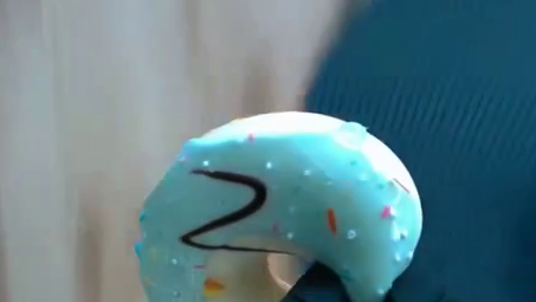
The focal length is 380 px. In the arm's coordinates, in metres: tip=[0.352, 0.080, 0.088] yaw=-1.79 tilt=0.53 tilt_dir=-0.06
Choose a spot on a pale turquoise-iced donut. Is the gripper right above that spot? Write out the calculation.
Pale turquoise-iced donut: pixel (279, 223)
Where the gripper would land: (357, 260)
Gap right in the image ≈ -0.017 m
Gap up in the image ≈ 0.008 m
Image right, in the arm's axes = (cos(yaw), sin(yaw)) = (cos(-1.79), sin(-1.79)) = (-0.217, -0.976)
Image up, in the arm's axes = (-sin(yaw), cos(yaw)) = (0.976, -0.217)
Move = gap right × image right + gap up × image up = -0.017 × (-0.217, -0.976) + 0.008 × (0.976, -0.217) = (0.011, 0.015) m
Target = tip + move = (0.352, 0.080) + (0.011, 0.015) = (0.363, 0.095) m
Length of the move = √(0.011² + 0.015²) = 0.019 m
Lined up (within 0.02 m)? 0.019 < 0.02, so yes
